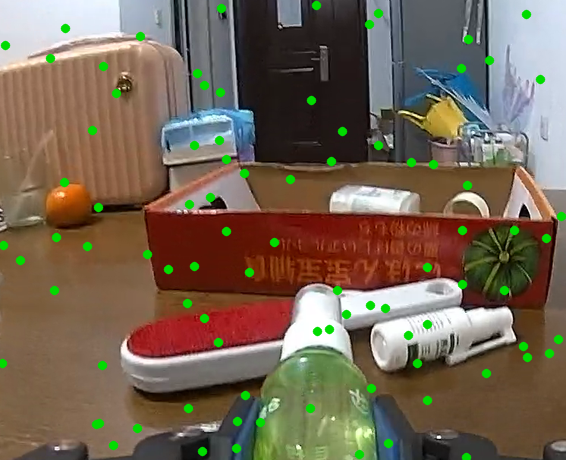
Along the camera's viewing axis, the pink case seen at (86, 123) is 751 mm out.
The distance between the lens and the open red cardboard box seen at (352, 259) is 421 mm.
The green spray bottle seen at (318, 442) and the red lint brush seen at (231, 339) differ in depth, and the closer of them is the green spray bottle.
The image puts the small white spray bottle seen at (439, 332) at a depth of 324 mm.
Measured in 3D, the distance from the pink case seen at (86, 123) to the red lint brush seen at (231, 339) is 539 mm.
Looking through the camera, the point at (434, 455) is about 94 mm away.
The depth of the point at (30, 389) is 327 mm.
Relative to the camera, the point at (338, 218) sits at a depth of 414 mm.
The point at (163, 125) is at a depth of 756 mm.
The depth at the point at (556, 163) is 1766 mm.
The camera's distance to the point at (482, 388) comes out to 300 mm.
